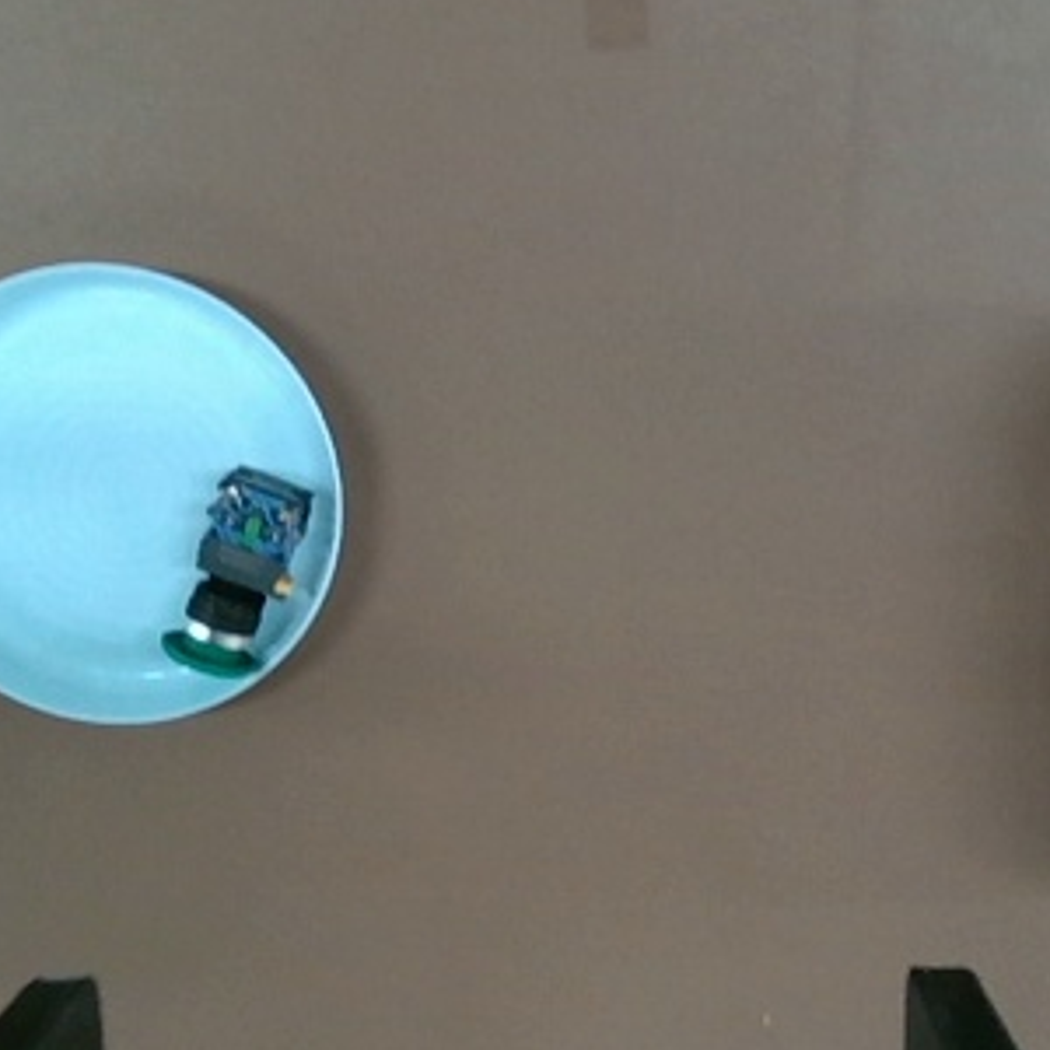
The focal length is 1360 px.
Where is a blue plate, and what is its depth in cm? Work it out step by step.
Pixel: (12, 453)
Edges: (106, 264), (106, 722)
Span in pixels = 722 − 264 = 458 px
Physical span ≈ 18.4 cm
Distance = focal length × physical span / span in pixels = 1360 × 18.4 / 458 = 54.6 cm
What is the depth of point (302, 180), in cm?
52.5
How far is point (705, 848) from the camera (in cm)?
58.2
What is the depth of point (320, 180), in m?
0.525
